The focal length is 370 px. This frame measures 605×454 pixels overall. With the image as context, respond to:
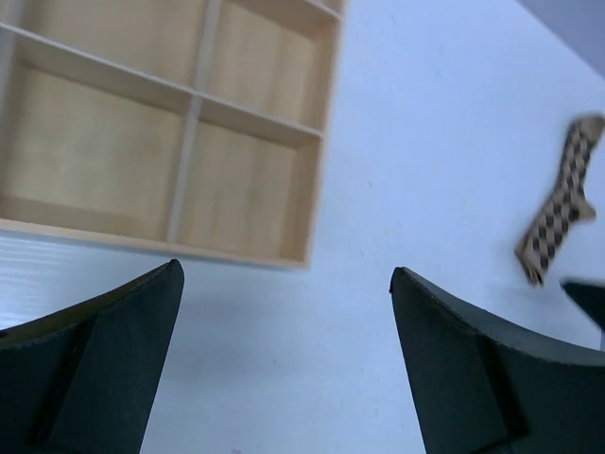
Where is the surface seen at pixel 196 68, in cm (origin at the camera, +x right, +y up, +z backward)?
(-8.7, 13.3, -30.3)

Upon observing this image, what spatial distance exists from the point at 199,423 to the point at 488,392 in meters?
0.30

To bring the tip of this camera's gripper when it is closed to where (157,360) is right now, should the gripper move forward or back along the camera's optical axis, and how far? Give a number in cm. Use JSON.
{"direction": "back", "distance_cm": 2.5}

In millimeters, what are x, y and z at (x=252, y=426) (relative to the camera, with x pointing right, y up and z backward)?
(-44, -180, -336)

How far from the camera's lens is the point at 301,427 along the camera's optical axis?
14.23 inches

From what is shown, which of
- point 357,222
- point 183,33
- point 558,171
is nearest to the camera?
point 183,33

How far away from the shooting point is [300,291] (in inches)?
14.19

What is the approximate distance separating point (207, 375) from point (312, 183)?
18.8 cm

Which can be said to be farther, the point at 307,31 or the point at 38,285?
the point at 307,31

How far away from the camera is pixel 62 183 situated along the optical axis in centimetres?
25.8

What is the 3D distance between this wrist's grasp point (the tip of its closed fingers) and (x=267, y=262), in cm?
14.4

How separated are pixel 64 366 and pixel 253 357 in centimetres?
27.6

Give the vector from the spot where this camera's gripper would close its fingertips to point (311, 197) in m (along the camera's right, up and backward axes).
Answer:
(0.015, 0.045, -0.167)

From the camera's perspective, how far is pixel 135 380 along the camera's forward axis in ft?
0.35

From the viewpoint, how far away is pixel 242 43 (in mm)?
324

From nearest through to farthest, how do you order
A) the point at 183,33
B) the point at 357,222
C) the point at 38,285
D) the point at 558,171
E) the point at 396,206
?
the point at 38,285 < the point at 183,33 < the point at 357,222 < the point at 396,206 < the point at 558,171

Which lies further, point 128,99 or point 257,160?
point 257,160

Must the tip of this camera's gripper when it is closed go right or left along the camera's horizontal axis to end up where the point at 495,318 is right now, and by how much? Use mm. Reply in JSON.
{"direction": "right", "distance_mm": 56}

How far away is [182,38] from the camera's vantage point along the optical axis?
29.8 cm

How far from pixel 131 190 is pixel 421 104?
1.111 feet

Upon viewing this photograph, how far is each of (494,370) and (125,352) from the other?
0.300 feet

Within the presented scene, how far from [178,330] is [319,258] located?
148 mm

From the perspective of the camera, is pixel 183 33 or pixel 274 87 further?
pixel 274 87

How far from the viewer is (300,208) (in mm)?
328

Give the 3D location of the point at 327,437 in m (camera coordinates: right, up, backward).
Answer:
(0.027, -0.214, -0.378)

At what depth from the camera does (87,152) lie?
0.871 ft

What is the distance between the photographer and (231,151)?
0.32 metres
